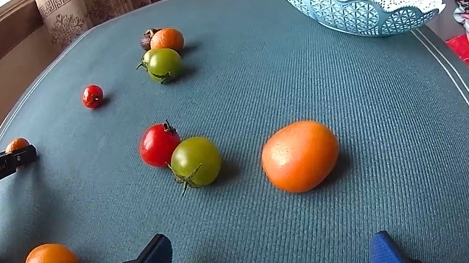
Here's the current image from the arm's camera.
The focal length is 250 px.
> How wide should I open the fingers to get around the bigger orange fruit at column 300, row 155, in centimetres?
My estimate is 4.0 centimetres.
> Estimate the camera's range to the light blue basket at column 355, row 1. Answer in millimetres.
That's 167 millimetres.
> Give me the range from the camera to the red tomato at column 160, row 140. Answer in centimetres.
Roughly 14.5 centimetres.
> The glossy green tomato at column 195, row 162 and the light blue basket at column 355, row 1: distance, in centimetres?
Estimated: 18.2 centimetres.
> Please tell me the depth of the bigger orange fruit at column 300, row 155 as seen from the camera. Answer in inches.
Roughly 4.7 inches.
